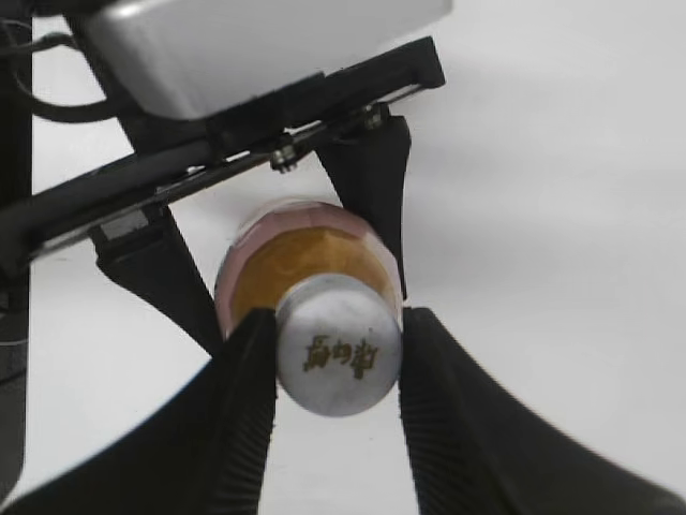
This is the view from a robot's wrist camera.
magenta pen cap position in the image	no magenta pen cap in this image
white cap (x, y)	338,354
